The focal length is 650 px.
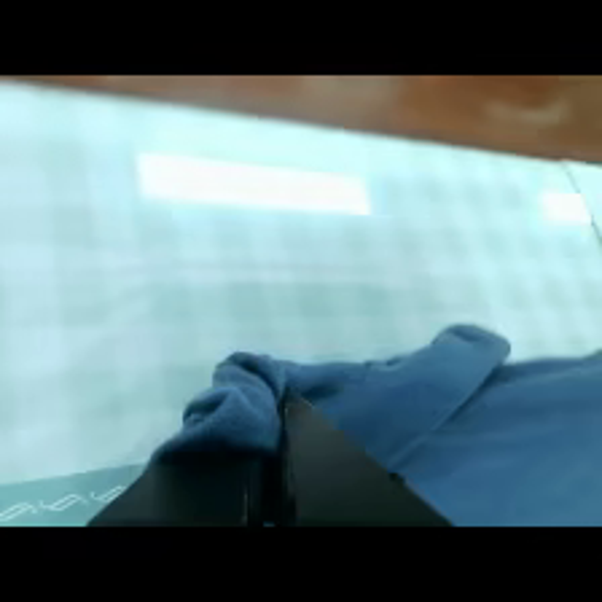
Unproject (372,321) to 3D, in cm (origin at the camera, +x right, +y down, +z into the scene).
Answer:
(9.6, 1.0, 67.7)

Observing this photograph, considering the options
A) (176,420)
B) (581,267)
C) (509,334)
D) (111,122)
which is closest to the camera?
(176,420)

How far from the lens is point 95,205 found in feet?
1.912

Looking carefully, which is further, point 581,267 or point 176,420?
point 581,267

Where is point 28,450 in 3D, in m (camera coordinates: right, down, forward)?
(-0.177, 0.097, 0.453)

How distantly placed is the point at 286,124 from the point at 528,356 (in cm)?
40.0

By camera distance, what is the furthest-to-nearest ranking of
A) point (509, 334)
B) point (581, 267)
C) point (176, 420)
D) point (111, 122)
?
point (581, 267), point (509, 334), point (111, 122), point (176, 420)

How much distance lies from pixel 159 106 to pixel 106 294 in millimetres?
233

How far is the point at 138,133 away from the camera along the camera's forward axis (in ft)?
2.091

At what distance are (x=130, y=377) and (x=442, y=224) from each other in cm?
46.4

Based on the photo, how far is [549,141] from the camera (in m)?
1.042

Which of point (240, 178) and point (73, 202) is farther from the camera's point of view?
point (240, 178)

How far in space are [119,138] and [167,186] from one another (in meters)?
0.064

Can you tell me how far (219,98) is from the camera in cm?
71.5

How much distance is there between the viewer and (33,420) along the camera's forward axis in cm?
46.5

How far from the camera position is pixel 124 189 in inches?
23.93

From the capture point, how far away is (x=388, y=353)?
0.669 meters

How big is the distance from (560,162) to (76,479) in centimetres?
89.5

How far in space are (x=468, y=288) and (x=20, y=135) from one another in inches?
20.41

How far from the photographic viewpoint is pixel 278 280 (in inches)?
25.23

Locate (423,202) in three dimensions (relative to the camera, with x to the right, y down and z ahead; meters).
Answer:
(0.180, -0.137, 0.812)

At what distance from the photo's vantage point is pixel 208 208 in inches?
25.33

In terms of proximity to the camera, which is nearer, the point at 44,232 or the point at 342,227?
the point at 44,232
